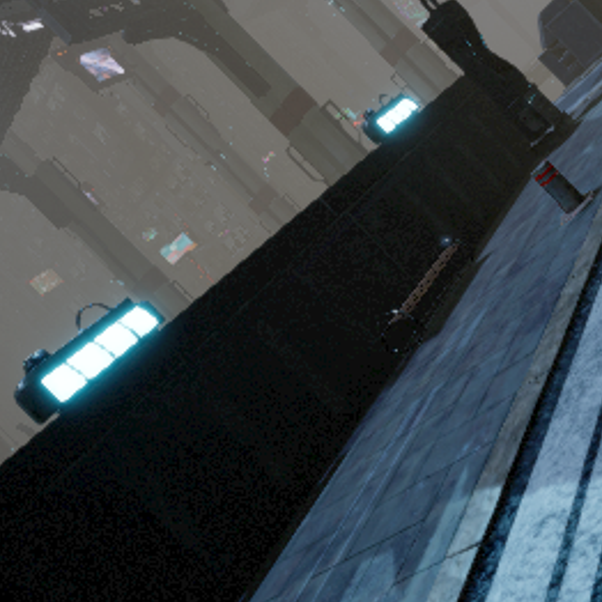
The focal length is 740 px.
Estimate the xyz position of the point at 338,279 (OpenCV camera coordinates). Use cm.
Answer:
(46, -28, 851)

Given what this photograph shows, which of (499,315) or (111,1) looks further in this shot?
(111,1)

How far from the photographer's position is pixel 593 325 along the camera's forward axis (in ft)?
14.6

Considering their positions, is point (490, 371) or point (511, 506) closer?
point (511, 506)

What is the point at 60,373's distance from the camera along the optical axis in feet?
22.1

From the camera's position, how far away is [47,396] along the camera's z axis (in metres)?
6.64

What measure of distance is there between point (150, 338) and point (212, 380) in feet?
2.22

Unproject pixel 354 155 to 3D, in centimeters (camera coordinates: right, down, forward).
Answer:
(226, -608, 3032)

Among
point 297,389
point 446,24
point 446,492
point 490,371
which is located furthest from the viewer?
point 446,24

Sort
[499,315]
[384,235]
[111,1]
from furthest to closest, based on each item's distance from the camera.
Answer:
[111,1], [384,235], [499,315]

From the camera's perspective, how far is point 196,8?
99.7 ft

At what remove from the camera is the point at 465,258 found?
9.82 meters

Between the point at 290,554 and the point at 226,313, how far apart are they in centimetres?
246

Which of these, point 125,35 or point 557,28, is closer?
point 557,28

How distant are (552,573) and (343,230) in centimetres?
626

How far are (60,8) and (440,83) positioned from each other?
19.4 metres

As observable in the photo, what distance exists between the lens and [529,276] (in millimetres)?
6557

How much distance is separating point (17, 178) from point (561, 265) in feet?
132

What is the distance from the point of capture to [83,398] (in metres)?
6.76

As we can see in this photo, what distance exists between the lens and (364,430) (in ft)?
24.1

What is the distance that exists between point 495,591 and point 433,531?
36.8 inches

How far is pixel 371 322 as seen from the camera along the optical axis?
8454mm

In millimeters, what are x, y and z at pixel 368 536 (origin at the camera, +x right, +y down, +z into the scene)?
(477, 1437, 5041)
